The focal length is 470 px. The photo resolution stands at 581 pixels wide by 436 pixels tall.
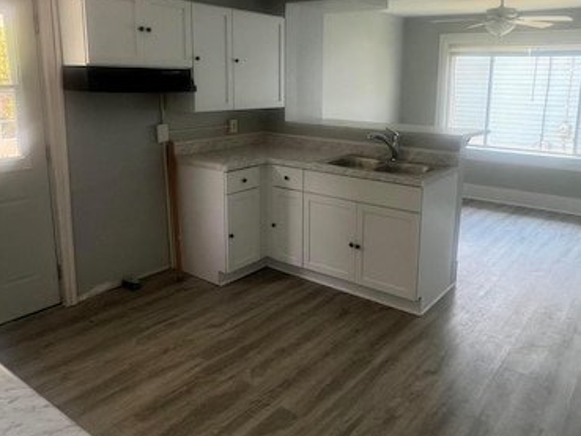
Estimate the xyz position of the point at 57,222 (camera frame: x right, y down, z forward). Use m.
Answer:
(-1.49, 0.01, 3.19)

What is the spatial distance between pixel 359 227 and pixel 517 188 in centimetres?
339

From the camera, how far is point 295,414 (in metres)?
2.29

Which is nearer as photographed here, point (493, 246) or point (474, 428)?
point (474, 428)

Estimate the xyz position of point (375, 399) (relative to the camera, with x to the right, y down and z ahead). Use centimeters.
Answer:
(42, 87, 238)

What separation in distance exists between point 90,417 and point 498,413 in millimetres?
1871

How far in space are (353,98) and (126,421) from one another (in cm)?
454

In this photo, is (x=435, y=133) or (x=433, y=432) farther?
(x=435, y=133)

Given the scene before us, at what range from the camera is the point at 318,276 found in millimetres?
3625

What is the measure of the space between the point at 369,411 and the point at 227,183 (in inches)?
70.2

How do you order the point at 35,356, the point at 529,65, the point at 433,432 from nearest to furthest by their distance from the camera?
1. the point at 433,432
2. the point at 35,356
3. the point at 529,65

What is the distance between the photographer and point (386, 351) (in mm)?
2760

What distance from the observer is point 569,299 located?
3295 mm

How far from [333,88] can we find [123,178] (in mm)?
2938

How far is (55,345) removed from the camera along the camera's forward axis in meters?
2.89

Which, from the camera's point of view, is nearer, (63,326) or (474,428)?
(474,428)

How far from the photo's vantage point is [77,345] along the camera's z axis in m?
2.88

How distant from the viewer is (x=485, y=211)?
5.38 meters

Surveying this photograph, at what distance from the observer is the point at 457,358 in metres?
2.68

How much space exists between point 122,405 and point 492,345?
2009 mm

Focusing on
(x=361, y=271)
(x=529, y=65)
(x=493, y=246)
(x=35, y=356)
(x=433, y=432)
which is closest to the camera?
(x=433, y=432)

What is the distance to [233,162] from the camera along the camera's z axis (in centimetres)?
342

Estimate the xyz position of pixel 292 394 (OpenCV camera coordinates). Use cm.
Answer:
(2, 85, 243)
